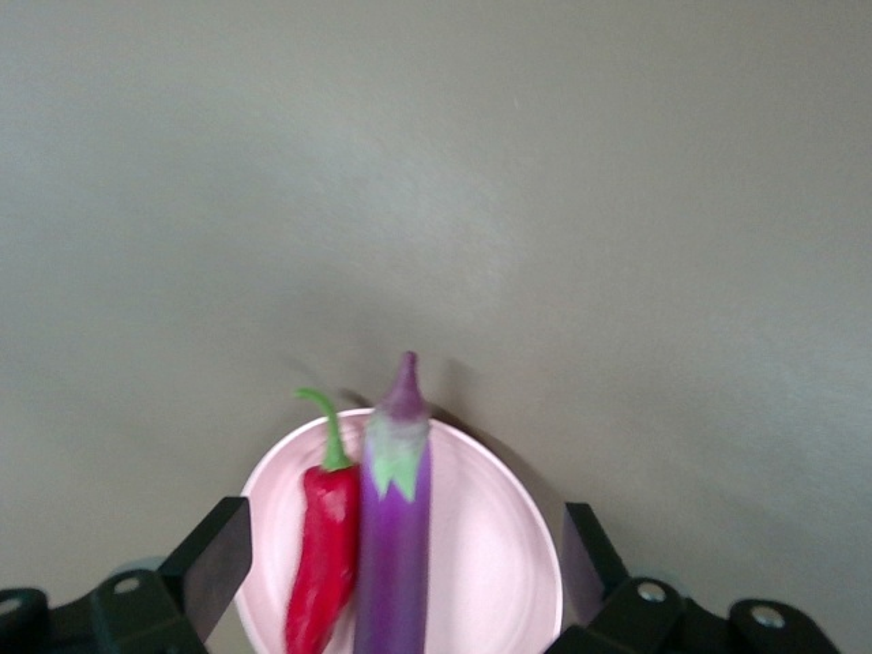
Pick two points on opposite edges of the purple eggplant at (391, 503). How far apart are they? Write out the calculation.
Real span ≈ 3.5 cm
Edge pixels: (361, 502), (429, 505)
Span in the image = sqrt((429 - 361)^2 + (505 - 502)^2) = 68 px
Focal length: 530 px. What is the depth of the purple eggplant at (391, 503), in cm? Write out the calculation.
Depth = focal length * real span / span in the image = 530 * 3.5 / 68 = 27.3 cm
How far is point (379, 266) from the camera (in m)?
0.319
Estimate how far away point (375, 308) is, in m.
0.321
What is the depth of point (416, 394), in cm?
26.7
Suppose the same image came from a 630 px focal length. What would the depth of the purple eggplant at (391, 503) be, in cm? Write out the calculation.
Depth = focal length * real span / span in the image = 630 * 3.5 / 68 = 32.4 cm
